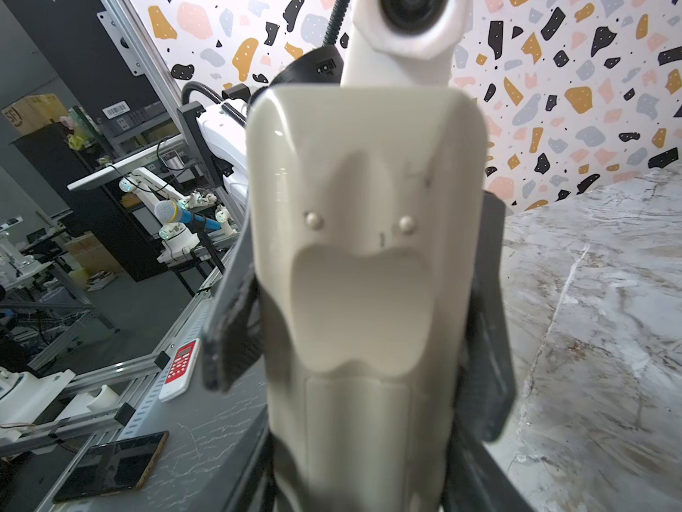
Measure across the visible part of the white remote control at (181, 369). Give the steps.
Real size ~ 12.6 cm
Edges: (170, 399), (193, 340)
Size in the image = sqrt((193 - 170)**2 + (399 - 340)**2) = 63 px
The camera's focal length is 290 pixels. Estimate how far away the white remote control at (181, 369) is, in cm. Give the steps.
Depth = focal length * real size / size in the image = 290 * 12.6 / 63 = 58.0 cm
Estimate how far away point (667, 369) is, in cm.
30.9
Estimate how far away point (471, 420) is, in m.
0.065
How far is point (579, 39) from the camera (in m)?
0.541
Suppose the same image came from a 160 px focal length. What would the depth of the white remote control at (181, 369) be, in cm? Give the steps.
Depth = focal length * real size / size in the image = 160 * 12.6 / 63 = 32.0 cm
